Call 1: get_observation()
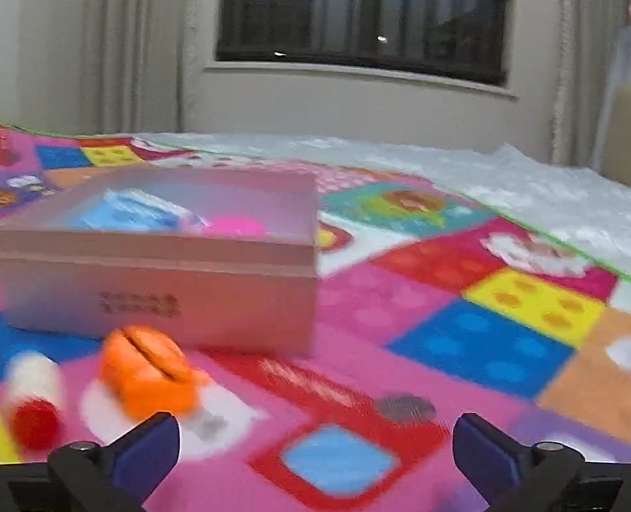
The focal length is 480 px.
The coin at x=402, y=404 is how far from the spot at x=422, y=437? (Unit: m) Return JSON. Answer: {"estimate_m": 0.025}
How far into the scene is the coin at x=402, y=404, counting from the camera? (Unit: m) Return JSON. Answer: {"estimate_m": 0.217}
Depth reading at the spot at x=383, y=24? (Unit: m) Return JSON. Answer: {"estimate_m": 2.122}
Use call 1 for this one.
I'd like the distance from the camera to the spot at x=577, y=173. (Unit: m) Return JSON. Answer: {"estimate_m": 1.225}
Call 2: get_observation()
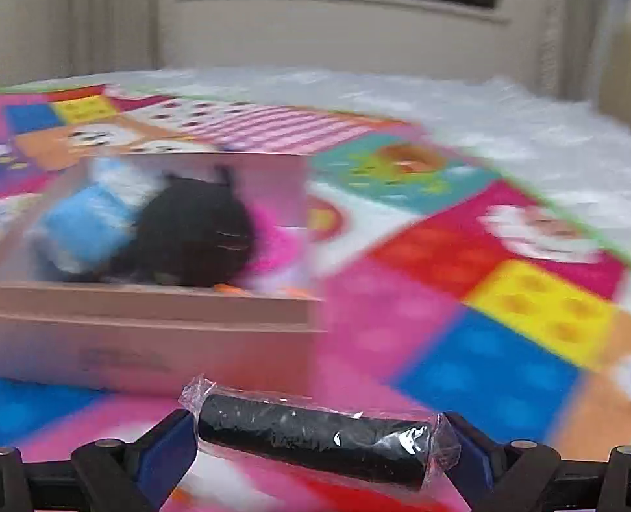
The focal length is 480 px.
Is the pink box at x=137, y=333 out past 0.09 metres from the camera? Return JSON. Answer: {"estimate": true}
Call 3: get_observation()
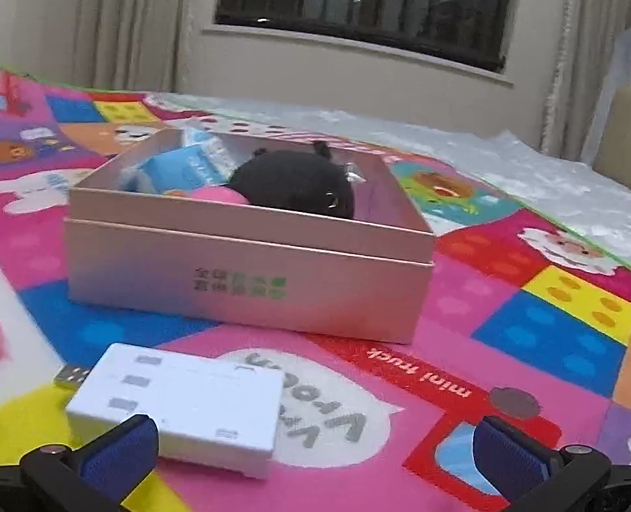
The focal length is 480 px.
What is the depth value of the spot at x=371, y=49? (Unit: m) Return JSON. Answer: {"estimate_m": 2.054}
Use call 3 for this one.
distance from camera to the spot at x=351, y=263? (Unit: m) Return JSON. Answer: {"estimate_m": 0.241}
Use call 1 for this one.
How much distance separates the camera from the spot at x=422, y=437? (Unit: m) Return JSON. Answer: {"estimate_m": 0.194}
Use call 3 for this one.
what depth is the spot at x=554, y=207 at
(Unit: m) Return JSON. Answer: {"estimate_m": 0.663}
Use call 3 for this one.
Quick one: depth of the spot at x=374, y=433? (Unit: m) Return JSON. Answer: {"estimate_m": 0.186}
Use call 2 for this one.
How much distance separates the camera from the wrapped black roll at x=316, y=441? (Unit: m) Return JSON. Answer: {"estimate_m": 0.115}
